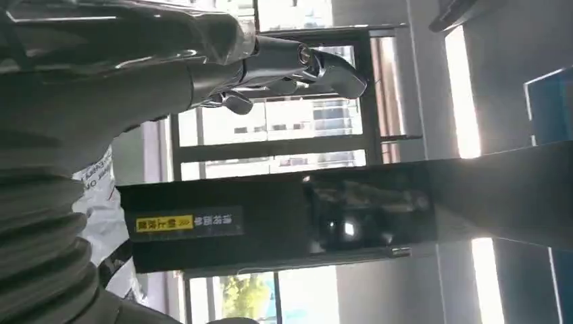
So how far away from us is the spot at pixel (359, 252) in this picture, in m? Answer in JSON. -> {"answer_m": 0.504}
